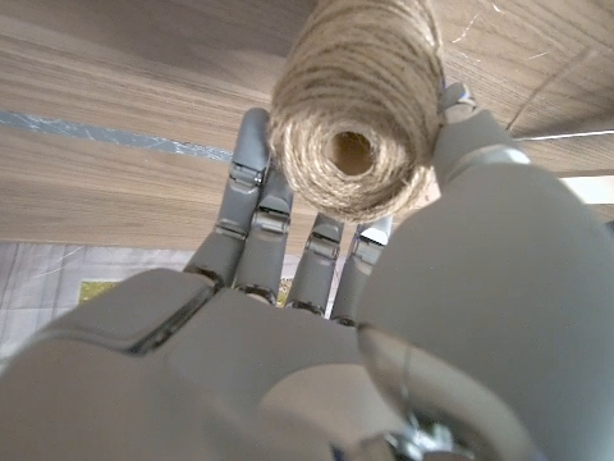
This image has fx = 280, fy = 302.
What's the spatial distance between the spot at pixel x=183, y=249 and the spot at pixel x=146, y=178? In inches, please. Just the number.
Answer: 8
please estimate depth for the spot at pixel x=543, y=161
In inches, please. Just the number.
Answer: 13
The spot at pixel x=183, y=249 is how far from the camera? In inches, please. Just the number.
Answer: 19
